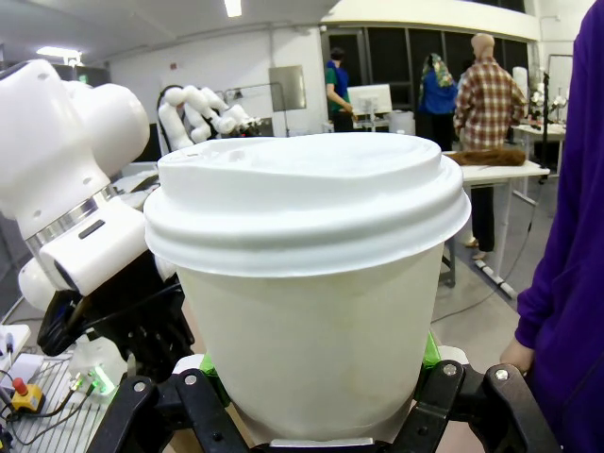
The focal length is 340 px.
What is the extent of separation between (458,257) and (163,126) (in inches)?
93.32

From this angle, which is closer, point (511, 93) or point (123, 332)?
point (123, 332)

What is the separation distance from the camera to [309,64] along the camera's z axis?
5658 mm

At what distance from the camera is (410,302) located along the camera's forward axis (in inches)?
3.09

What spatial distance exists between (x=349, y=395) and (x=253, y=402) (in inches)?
1.12

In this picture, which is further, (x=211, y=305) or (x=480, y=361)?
(x=480, y=361)

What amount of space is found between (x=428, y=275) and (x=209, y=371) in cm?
7.5

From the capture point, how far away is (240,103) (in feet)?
18.855

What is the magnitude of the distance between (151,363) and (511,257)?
2861 mm

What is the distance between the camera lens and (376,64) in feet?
18.918

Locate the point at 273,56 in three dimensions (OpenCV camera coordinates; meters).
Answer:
(-0.513, -3.153, 5.527)

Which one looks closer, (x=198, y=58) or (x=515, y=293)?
(x=515, y=293)

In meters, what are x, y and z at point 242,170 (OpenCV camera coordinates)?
(-0.011, -0.012, 0.064)

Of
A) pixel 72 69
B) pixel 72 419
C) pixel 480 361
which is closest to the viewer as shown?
pixel 72 419

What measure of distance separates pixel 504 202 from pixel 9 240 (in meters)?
4.855

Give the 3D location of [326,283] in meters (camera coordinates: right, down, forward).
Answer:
(0.005, 0.010, 0.067)

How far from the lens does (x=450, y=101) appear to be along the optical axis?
3.875m

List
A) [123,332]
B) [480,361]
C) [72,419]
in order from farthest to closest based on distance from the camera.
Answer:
[480,361] > [72,419] > [123,332]

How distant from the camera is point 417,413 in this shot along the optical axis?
3.21 inches

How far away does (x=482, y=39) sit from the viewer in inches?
74.96

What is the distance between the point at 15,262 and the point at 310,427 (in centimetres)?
442.6

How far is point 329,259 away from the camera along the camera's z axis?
6.2 cm

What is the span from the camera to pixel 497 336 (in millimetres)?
1712
